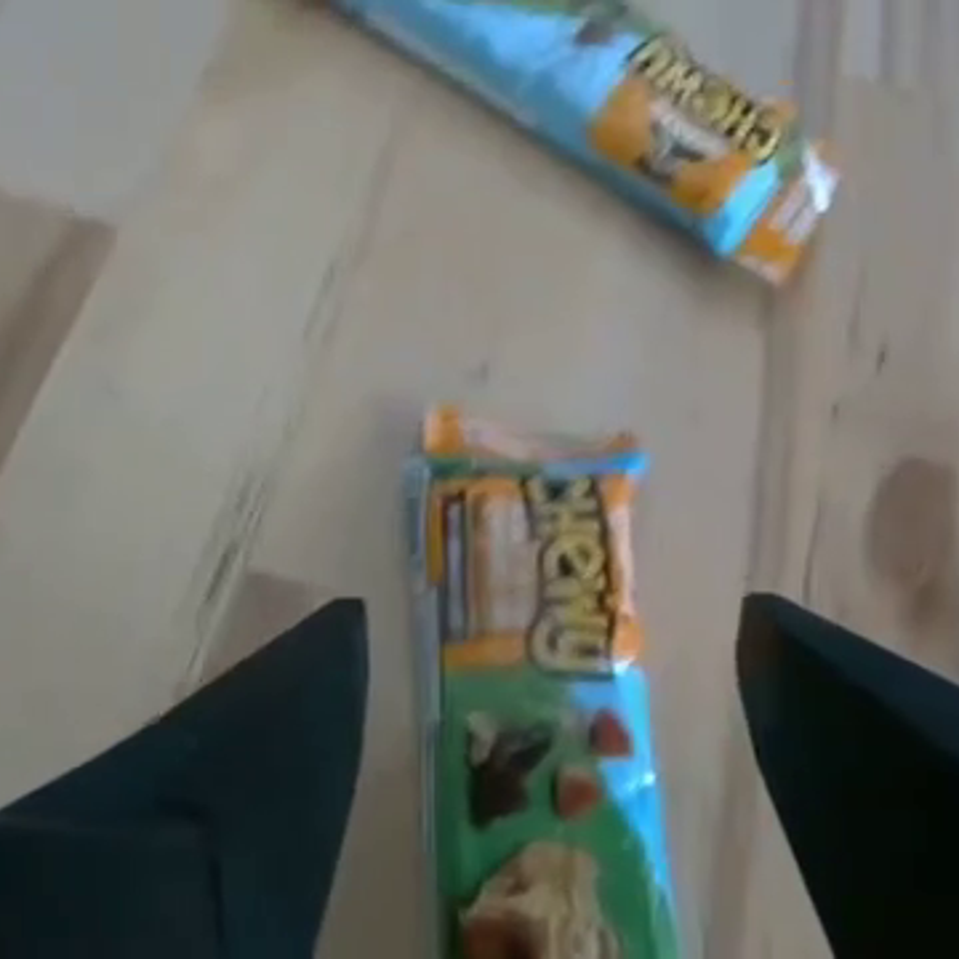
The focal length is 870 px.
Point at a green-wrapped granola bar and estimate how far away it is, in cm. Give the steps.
Location: (539, 696)
Edges: (419, 693), (645, 677)
Size in pixels = sqrt((645 - 419)^2 + (693 - 677)^2) = 227 px
Physical size ≈ 3.3 cm
Depth = focal length * physical size / size in pixels = 870 * 3.3 / 227 = 12.6 cm
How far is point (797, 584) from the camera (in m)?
0.15
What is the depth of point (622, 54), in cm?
16.9
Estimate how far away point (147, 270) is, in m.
0.16
